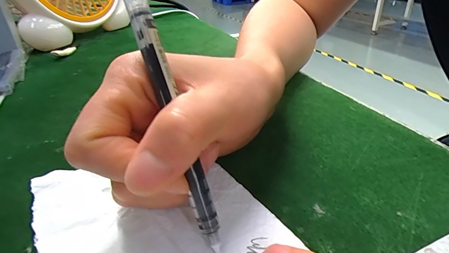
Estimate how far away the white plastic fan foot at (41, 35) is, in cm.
44.8
